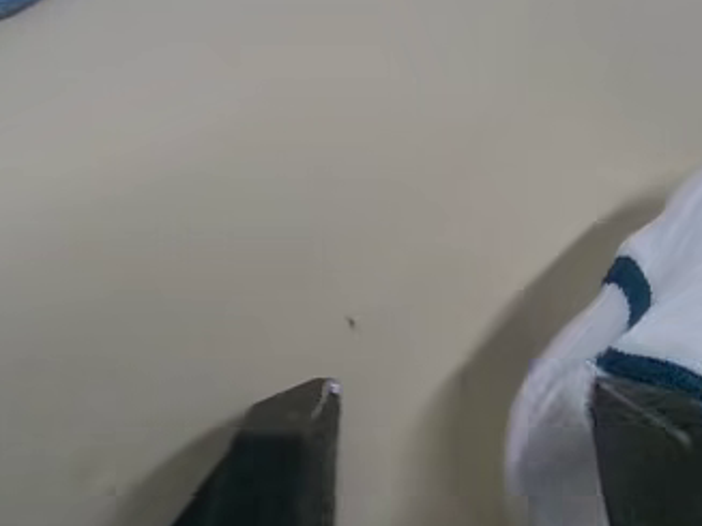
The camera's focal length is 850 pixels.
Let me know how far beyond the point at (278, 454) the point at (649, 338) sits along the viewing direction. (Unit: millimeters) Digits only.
45
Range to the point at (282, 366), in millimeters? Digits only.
103
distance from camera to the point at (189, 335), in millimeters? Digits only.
101
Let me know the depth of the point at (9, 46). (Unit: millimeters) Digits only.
111
